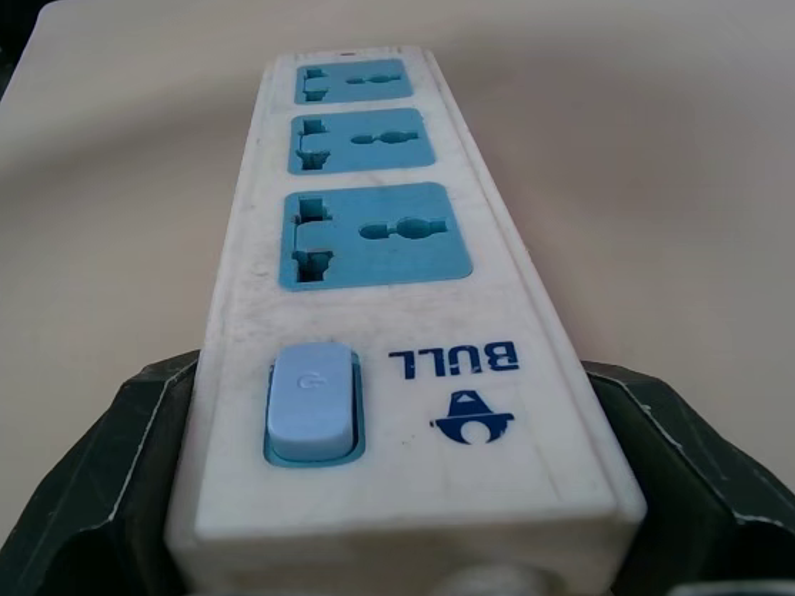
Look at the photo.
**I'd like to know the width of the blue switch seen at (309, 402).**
about 1.2 cm

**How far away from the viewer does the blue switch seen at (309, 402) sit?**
about 6.9 cm

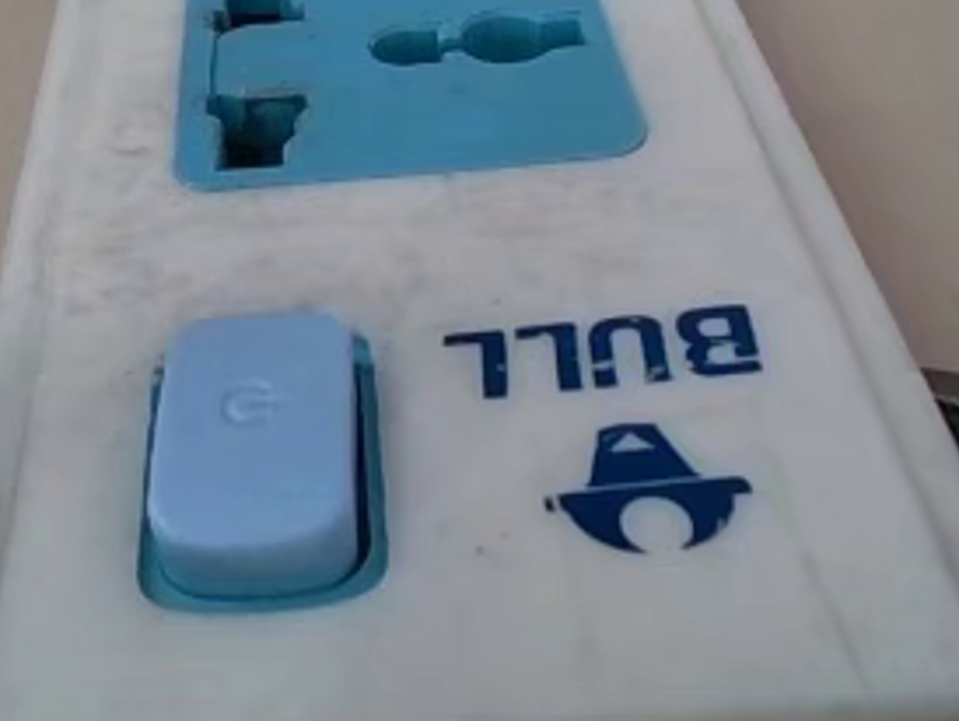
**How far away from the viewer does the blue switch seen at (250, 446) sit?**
about 6.9 cm

